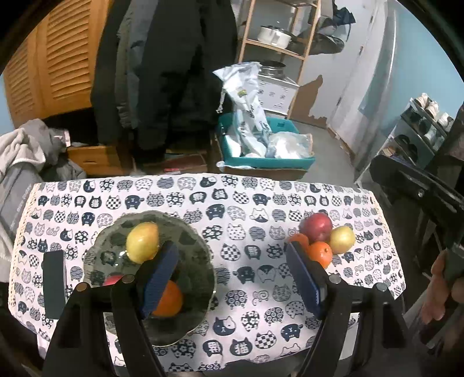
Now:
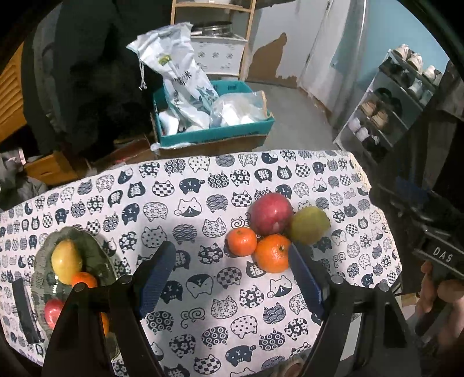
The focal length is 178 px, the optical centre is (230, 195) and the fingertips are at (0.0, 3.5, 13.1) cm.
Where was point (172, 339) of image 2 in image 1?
[244, 314]
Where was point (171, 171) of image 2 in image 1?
[246, 185]
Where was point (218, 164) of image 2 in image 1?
[280, 187]
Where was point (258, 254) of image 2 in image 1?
[309, 254]
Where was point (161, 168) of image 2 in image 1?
[239, 181]
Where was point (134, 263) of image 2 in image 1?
[219, 250]
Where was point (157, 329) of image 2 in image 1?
[234, 304]
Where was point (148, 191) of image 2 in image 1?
[230, 197]
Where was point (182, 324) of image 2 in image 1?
[253, 301]
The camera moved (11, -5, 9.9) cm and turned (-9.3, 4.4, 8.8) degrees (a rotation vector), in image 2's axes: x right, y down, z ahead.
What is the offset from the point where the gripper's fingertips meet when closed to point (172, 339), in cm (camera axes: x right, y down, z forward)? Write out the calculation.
Match in image 1: (244, 314)
Lens distortion: too large to triangulate
Depth ~ 17.8 cm
Right of the camera ~ -8.1 cm
Down from the camera ~ 20.0 cm
Offset = (right, down, depth) - fingertips = (-8.1, 20.0, 17.8) - (0.0, 3.5, 13.1) = (-8.1, 16.5, 4.7) cm
Would the fingertips close on that exact spot? no
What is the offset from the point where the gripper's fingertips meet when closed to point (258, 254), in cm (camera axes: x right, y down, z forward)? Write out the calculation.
Match in image 1: (309, 254)
Lens distortion: too large to triangulate
Depth ~ 26.3 cm
Right of the camera ~ 4.3 cm
Down from the camera ~ 9.1 cm
Offset = (right, down, depth) - fingertips = (4.3, 9.1, 26.3) - (0.0, 3.5, 13.1) = (4.3, 5.6, 13.2) cm
Would the fingertips close on that exact spot? no
